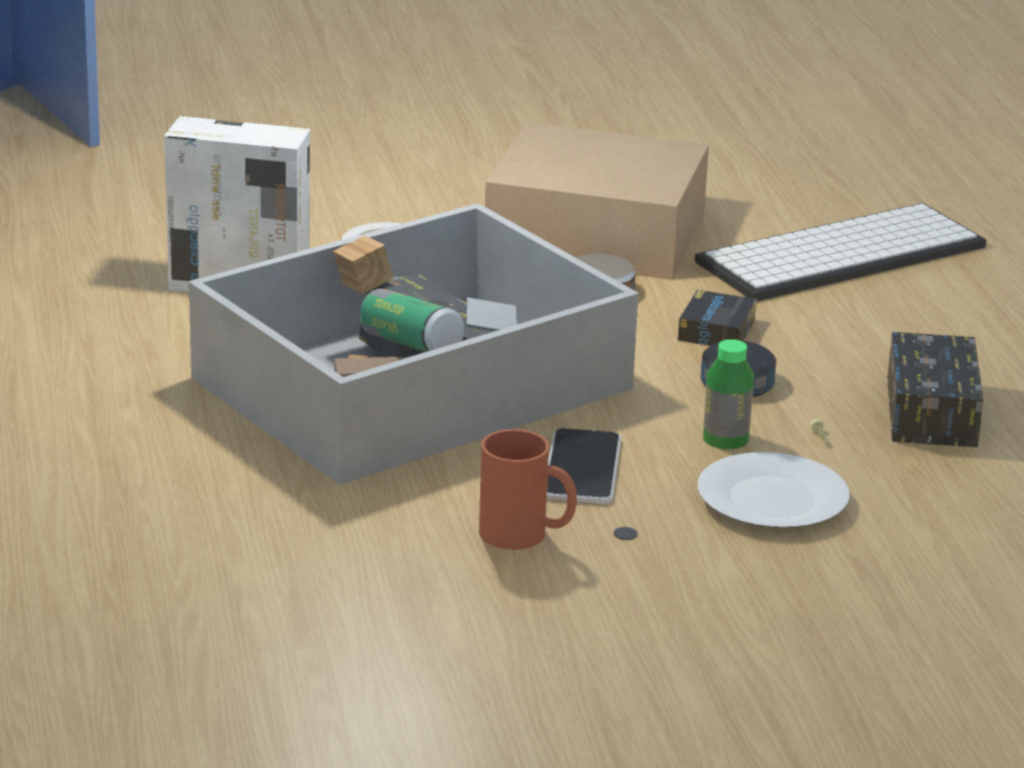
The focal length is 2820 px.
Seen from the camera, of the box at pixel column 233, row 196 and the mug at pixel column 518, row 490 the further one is the box.
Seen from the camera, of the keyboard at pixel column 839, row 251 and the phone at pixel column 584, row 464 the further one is the keyboard.
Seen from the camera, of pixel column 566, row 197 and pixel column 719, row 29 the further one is pixel column 719, row 29.
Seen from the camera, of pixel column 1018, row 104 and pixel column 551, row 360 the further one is pixel column 1018, row 104.
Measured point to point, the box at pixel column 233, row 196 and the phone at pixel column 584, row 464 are two feet apart.
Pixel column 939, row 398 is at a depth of ten feet.
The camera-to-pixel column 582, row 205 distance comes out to eleven feet.
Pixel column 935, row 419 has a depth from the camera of ten feet.
